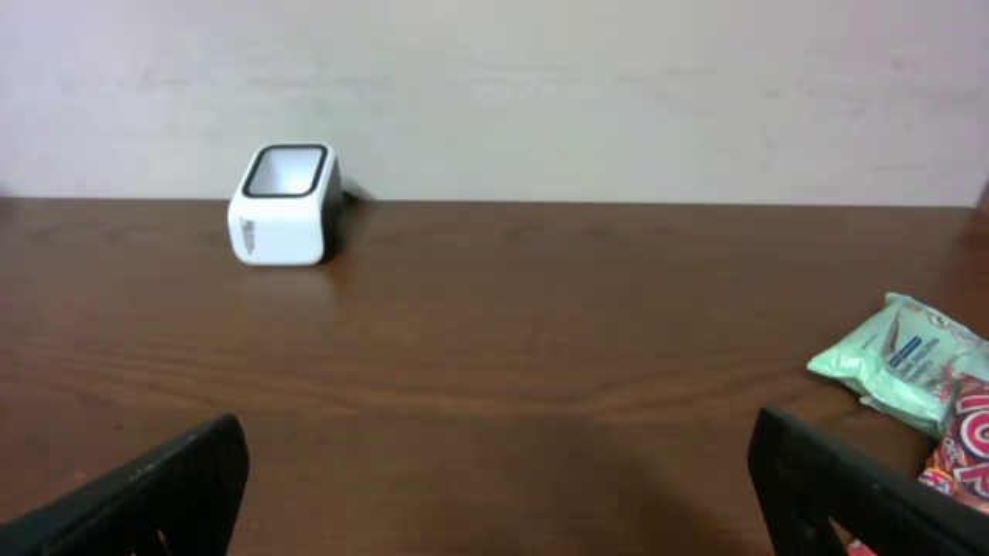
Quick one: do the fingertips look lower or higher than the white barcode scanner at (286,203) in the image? In the image, the fingertips appear lower than the white barcode scanner at (286,203).
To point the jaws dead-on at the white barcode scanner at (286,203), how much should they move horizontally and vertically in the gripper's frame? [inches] To center the white barcode scanner at (286,203) on the tool axis, the gripper moves 7.4 in left and 2.3 in down.
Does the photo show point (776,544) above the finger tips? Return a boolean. False.
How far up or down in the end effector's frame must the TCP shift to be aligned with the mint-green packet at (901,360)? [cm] The gripper's vertical error to the mint-green packet at (901,360), expressed in its own frame, is 11.7 cm down.
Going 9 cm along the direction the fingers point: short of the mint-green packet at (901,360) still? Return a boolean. true
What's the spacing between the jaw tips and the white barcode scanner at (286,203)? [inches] roughly 16.5 in
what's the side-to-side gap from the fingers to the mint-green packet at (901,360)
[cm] 27.2 cm right to line up with the mint-green packet at (901,360).
